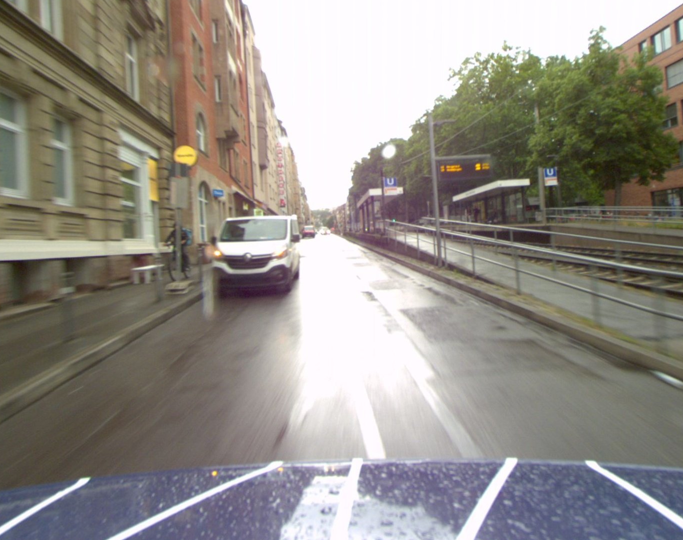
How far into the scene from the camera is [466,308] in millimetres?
8902

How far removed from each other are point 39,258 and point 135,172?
6318mm

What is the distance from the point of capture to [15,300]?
8809 millimetres

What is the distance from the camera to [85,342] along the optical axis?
6682 millimetres

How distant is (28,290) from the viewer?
29.3 feet

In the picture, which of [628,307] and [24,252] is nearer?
[628,307]

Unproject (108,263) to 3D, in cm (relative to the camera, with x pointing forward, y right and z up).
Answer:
(1131, -563, 20)

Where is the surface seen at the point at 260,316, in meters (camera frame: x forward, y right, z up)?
(9.00, -1.55, -0.87)

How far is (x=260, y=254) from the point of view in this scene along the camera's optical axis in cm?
1073

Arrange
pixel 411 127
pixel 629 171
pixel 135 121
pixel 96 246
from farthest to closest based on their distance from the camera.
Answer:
pixel 411 127
pixel 629 171
pixel 135 121
pixel 96 246

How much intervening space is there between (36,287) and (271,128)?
45.2 meters

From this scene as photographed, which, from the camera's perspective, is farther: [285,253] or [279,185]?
[279,185]

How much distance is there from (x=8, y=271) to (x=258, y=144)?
3526 cm

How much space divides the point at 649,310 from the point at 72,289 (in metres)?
11.5

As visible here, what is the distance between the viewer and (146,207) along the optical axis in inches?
569

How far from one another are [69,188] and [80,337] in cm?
510

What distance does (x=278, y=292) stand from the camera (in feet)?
35.4

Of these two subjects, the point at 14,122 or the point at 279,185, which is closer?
the point at 14,122

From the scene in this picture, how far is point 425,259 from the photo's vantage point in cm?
1582

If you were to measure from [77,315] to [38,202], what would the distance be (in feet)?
7.64

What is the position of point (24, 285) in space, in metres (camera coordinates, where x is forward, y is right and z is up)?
(8.91, -5.97, -0.25)

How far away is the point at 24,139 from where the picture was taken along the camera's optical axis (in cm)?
877

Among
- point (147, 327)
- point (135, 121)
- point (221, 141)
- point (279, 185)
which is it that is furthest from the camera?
point (279, 185)
